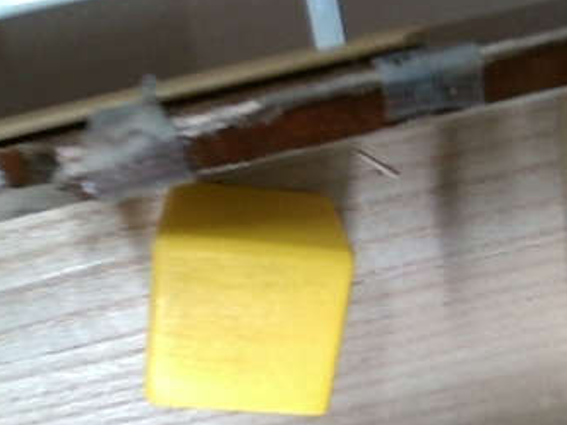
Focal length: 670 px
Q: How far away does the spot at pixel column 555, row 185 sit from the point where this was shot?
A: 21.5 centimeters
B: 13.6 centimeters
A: A
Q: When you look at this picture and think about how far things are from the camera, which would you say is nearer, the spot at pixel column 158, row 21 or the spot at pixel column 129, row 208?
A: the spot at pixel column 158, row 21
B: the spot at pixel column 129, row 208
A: B
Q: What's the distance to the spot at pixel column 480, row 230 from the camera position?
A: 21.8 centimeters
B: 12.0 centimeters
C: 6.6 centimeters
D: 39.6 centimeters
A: A
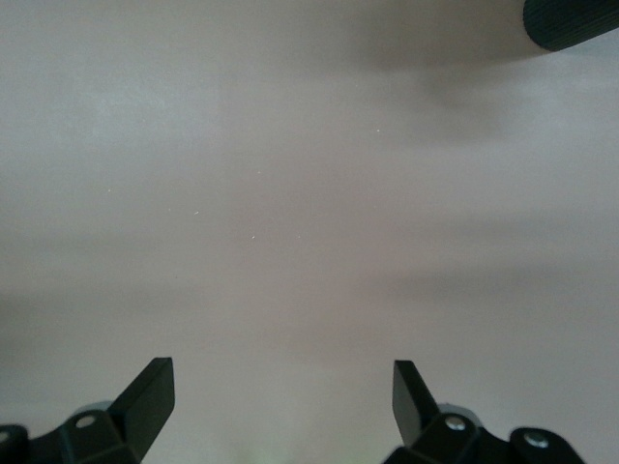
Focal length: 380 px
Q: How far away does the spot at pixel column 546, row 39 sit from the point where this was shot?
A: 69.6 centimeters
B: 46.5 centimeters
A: B
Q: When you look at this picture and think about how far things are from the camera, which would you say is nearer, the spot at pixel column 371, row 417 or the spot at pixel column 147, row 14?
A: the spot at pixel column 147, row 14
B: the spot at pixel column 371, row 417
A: A
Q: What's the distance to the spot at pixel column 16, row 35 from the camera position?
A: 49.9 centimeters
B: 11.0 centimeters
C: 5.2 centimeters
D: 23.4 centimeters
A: A
